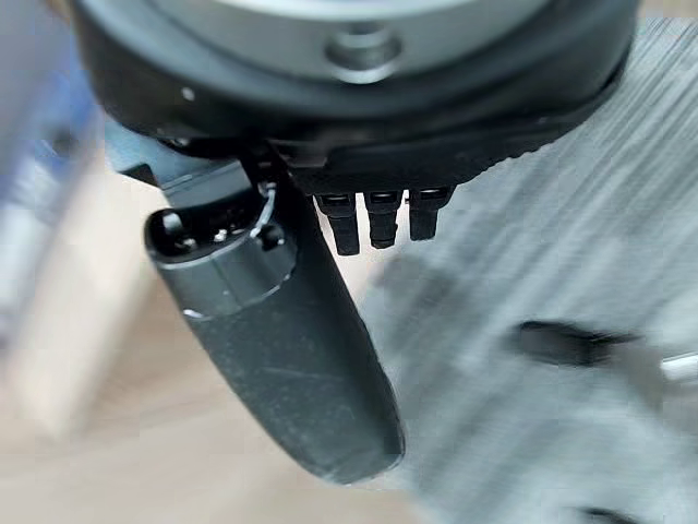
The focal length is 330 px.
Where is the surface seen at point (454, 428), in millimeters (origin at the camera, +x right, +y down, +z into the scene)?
(192, 281, 585)

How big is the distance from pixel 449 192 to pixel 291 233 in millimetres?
61

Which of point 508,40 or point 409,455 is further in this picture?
point 409,455

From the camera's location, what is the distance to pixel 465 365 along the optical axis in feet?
1.919

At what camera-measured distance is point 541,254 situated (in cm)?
54.3

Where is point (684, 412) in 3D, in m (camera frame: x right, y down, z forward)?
(0.467, 0.195, 0.440)

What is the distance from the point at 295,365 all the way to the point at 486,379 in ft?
1.917

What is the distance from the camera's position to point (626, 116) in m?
0.504

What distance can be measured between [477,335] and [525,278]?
126 millimetres

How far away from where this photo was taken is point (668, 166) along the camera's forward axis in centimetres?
47.7

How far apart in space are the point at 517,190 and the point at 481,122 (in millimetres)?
594

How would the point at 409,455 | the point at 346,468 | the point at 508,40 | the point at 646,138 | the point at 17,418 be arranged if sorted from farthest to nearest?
the point at 409,455
the point at 646,138
the point at 17,418
the point at 346,468
the point at 508,40

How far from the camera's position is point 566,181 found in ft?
1.753

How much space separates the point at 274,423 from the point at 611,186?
0.632 m

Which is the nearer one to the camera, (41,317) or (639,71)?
(41,317)

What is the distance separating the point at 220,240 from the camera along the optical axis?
0.060 m

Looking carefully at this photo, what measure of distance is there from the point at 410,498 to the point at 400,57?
72.9 centimetres

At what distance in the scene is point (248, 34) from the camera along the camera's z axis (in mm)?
38

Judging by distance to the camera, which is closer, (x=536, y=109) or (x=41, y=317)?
(x=536, y=109)

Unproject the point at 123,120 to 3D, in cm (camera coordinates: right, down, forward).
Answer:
(-3.5, -2.4, 5.1)

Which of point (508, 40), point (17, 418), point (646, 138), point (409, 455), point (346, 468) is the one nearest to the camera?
point (508, 40)

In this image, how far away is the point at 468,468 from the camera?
569 millimetres

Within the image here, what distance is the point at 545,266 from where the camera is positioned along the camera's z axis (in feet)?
1.770
